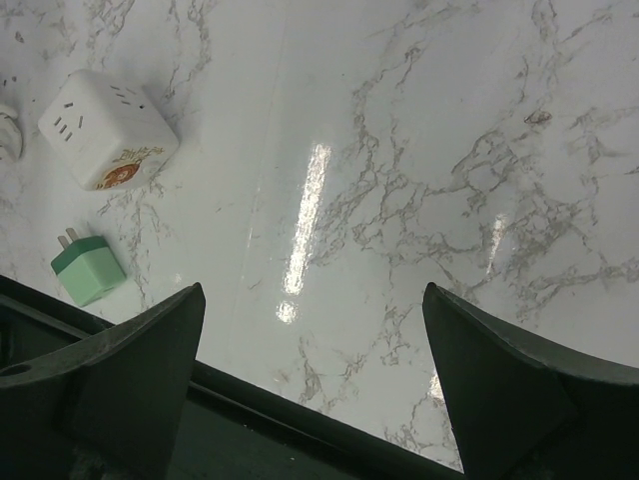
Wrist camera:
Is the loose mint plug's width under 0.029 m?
no
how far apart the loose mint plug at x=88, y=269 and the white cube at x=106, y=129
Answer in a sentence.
I'd say 0.122 m.
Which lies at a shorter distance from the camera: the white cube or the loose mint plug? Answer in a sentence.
The closer one is the white cube.
